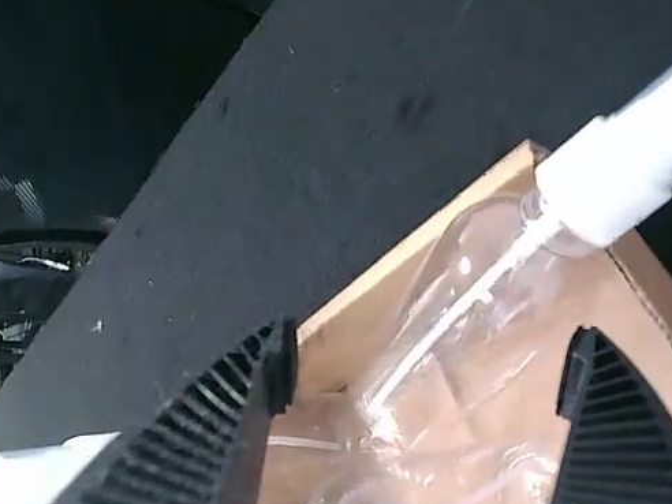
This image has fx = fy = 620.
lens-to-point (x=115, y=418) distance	41 centimeters.
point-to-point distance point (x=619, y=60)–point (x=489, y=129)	5 centimeters.
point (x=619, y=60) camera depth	20 centimeters.
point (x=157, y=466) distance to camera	9 centimeters.
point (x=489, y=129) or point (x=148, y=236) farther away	Point (x=148, y=236).
